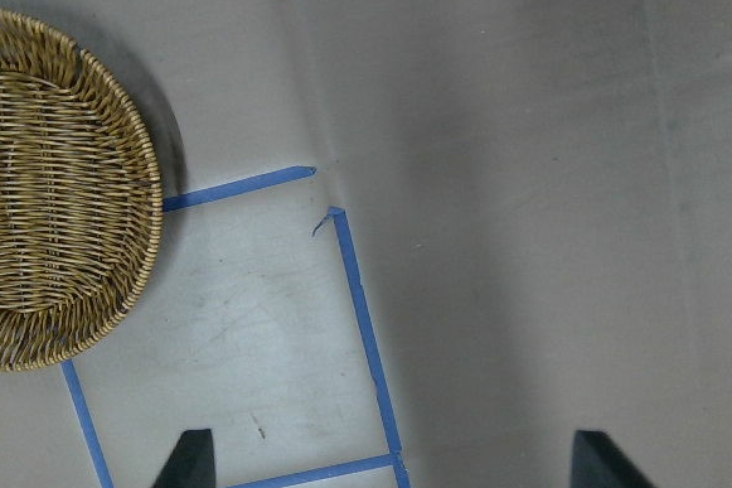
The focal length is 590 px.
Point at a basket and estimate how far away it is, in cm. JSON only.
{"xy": [39, 140], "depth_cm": 42.3}
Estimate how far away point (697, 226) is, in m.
0.423
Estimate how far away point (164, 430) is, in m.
0.468
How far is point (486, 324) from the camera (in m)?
0.442
